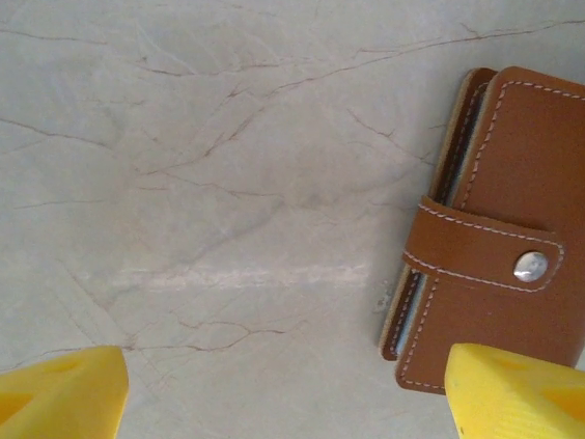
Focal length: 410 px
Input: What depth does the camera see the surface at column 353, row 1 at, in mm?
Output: 113 mm
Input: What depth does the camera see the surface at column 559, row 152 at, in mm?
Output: 118 mm
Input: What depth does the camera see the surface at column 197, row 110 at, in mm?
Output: 114 mm
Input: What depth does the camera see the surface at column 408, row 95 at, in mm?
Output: 125 mm
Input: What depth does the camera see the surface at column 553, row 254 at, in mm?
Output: 124 mm
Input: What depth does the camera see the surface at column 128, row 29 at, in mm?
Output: 104 mm
